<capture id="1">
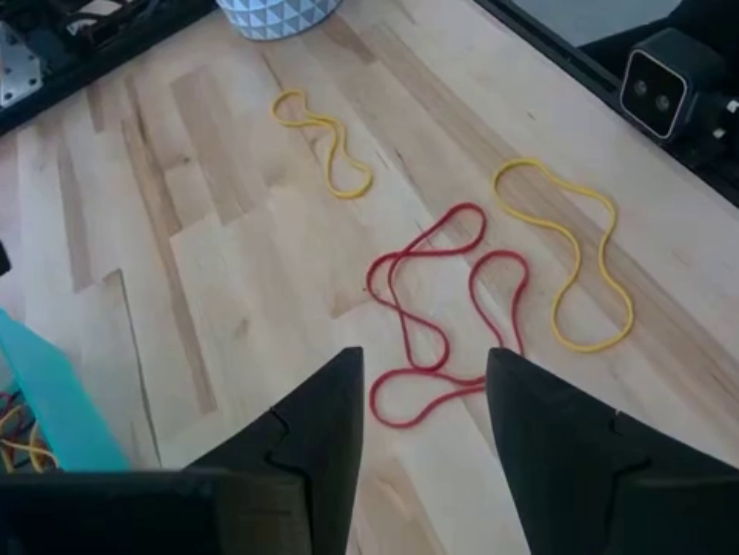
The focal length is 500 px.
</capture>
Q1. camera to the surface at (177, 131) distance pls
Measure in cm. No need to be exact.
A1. 46

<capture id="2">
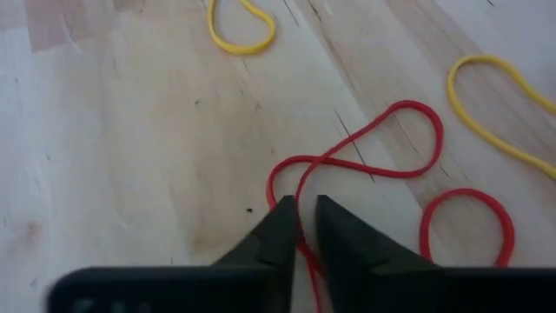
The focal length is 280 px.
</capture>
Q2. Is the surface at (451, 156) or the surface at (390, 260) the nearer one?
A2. surface at (390, 260)

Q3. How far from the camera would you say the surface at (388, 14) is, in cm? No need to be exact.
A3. 13

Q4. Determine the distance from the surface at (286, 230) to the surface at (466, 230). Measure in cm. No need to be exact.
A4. 7

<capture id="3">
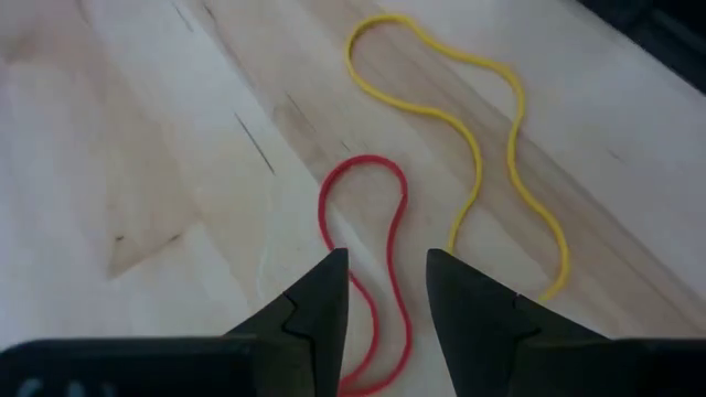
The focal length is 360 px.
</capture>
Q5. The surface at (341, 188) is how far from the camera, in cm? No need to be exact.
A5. 14

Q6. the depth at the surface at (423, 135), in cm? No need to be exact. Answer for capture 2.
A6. 11

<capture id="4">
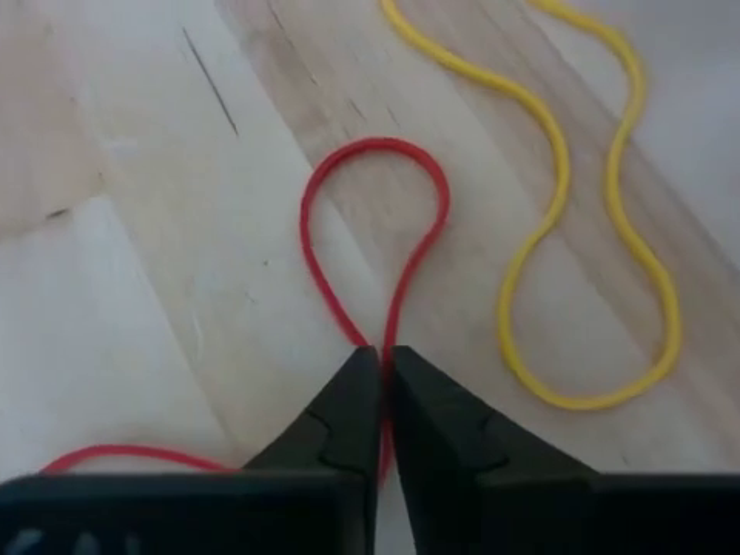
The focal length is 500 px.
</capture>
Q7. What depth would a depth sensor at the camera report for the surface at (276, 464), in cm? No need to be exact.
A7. 6

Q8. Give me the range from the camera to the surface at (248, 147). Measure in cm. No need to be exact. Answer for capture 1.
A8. 42

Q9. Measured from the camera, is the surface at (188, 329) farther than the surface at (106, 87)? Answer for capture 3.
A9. No.

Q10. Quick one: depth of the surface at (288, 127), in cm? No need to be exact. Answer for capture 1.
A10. 41

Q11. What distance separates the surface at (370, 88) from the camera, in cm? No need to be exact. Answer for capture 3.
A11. 15

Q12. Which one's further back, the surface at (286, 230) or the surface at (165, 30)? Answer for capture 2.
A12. surface at (165, 30)

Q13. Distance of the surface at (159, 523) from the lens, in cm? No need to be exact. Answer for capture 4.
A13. 3

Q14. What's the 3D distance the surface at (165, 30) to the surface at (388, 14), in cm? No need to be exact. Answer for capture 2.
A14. 10

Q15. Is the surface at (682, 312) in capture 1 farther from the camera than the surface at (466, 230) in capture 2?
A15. Yes.

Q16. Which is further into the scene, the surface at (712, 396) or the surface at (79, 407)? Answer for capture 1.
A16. surface at (79, 407)

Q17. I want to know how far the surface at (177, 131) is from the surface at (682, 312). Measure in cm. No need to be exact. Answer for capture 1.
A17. 42

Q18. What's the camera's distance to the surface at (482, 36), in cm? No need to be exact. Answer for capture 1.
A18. 40

